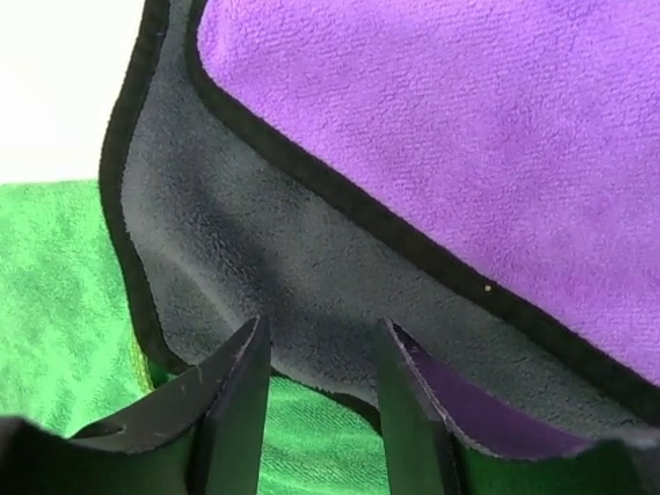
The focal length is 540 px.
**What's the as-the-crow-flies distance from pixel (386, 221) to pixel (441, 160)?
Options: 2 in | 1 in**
1 in

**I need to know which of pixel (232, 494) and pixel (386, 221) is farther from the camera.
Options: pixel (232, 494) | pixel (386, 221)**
pixel (386, 221)

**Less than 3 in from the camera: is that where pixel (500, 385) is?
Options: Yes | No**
No

